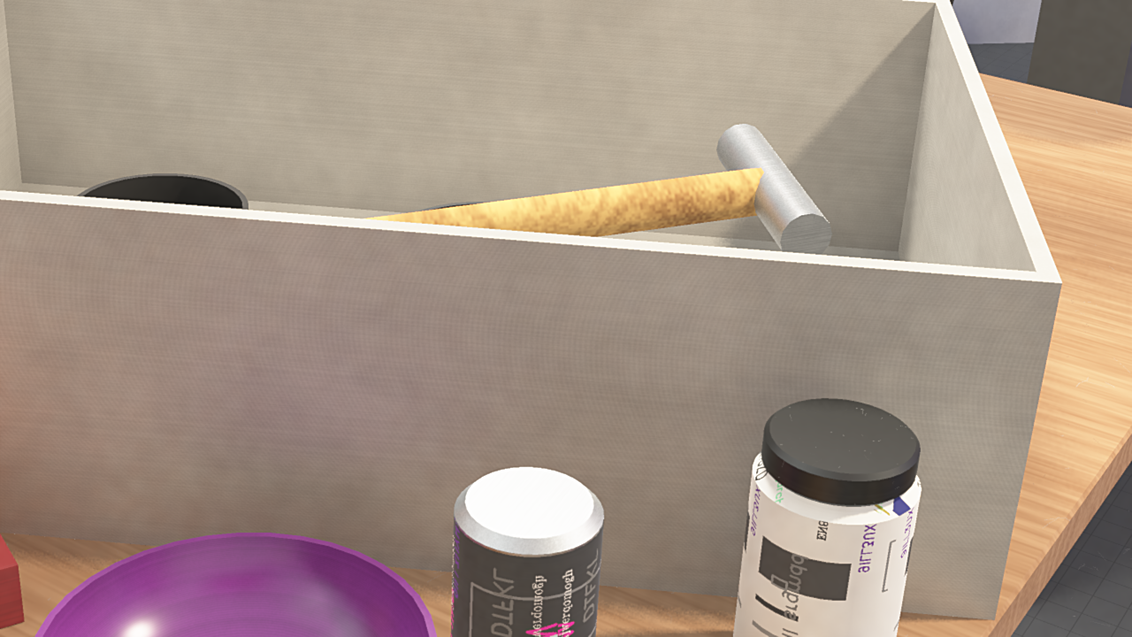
what is distance of the jar at (829, 523) to the camera
I need it in cm. Just the number.
67.2
In this picture, how far from the camera is the spot at (657, 28)? I need it in cm. Just the number.
108.2
Which one is more distant from the lens: the spot at (494, 442) or the spot at (7, 179)?
spot at (7, 179)
